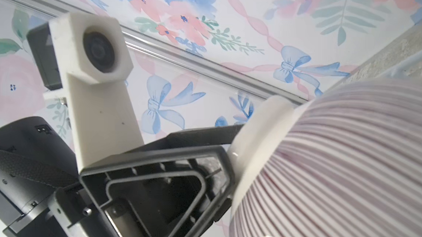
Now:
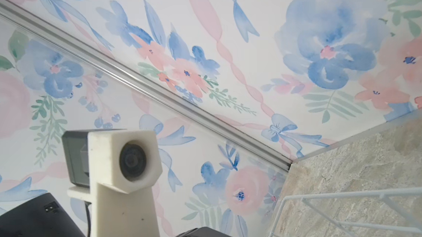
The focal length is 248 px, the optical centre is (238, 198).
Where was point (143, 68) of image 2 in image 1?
[141, 24]
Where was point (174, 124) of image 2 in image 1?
[182, 82]
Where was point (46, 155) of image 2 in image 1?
[66, 132]
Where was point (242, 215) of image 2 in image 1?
hidden
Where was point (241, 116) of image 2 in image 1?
[249, 59]
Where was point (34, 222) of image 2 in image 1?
moved
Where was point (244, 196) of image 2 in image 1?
hidden
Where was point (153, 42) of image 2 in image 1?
out of view
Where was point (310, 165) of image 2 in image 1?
hidden
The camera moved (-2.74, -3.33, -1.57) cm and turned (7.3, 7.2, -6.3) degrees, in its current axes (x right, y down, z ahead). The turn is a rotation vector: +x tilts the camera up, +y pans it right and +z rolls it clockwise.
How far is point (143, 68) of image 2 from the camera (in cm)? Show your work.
In image 1: (141, 24)
Lens distortion: small, but non-square pixels can throw off triangulation
Estimated depth ≈ 61.3 cm
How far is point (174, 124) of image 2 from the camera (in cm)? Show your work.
In image 1: (182, 82)
Lens distortion: small, but non-square pixels can throw off triangulation
Estimated depth ≈ 68.7 cm
